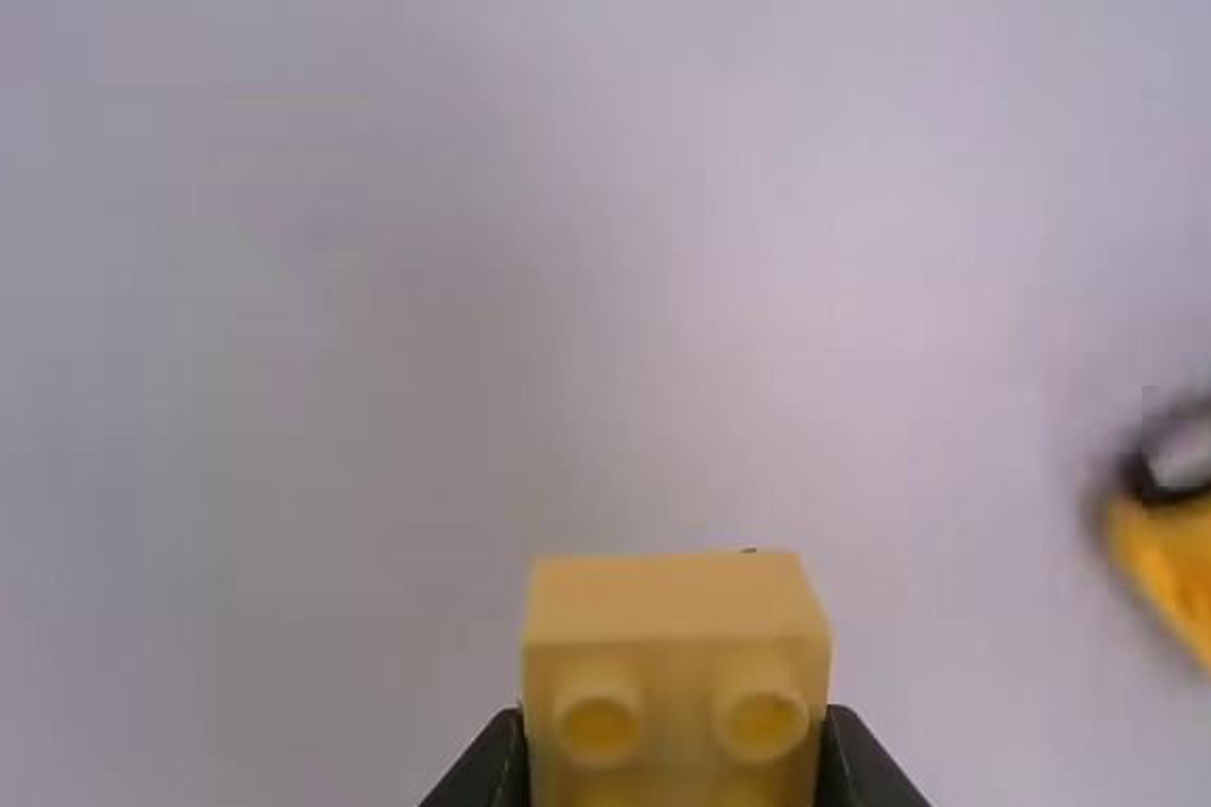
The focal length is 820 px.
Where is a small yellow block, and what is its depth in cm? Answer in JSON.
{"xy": [673, 667], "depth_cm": 7.6}
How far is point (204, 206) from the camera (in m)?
0.150
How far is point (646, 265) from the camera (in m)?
0.155
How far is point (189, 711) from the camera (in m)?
0.173
